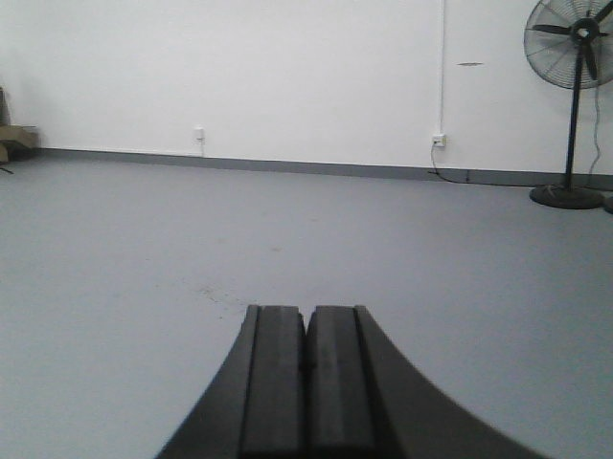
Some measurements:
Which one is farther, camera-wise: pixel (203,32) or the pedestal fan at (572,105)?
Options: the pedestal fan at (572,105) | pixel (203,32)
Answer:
pixel (203,32)
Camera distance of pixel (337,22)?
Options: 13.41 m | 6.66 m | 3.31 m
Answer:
3.31 m
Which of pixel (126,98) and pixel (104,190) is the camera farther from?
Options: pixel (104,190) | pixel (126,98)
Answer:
pixel (126,98)
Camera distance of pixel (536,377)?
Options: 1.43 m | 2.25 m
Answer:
1.43 m
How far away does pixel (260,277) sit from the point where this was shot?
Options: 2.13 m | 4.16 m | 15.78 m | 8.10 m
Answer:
2.13 m
